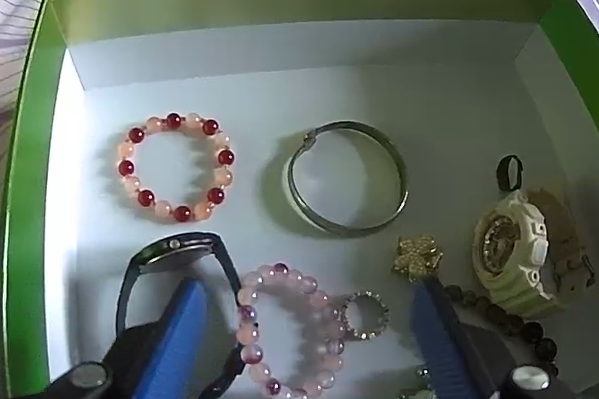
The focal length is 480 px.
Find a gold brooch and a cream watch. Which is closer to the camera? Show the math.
Gold brooch: pixel (417, 255), depth ≈ 20.8 cm
Cream watch: pixel (512, 253), depth ≈ 18.8 cm
Depths: 18.8 < 20.8
Answer: cream watch
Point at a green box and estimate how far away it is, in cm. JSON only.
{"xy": [18, 214], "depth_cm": 13.9}
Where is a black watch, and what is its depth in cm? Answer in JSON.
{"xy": [173, 261], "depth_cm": 18.7}
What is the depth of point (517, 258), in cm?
18.6
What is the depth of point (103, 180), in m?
0.217
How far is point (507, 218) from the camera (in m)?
0.202
